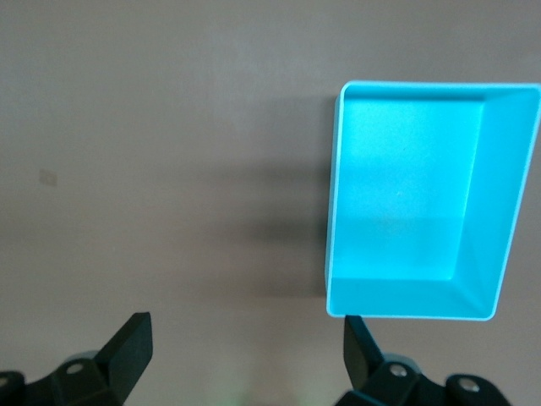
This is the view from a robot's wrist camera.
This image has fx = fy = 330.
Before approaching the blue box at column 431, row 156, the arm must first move 10.2 in right and 3.7 in up.
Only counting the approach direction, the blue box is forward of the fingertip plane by 13.7 in.
